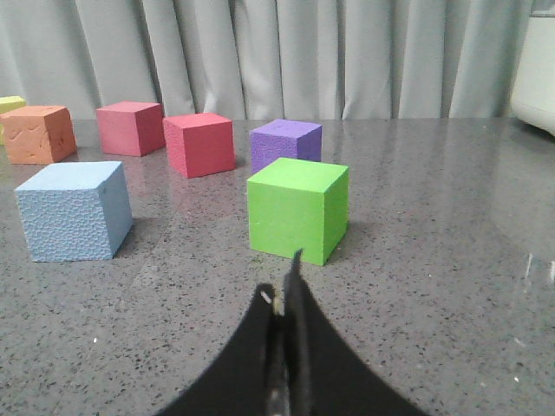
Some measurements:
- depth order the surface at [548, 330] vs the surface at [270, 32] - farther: the surface at [270, 32]
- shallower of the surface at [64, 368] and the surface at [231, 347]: the surface at [231, 347]
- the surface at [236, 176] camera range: 49.6 centimetres
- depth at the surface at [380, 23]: 69.0 centimetres
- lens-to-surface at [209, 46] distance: 72.3 centimetres
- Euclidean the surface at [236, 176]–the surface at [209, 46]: 33.0 centimetres
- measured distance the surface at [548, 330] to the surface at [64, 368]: 27.0 centimetres
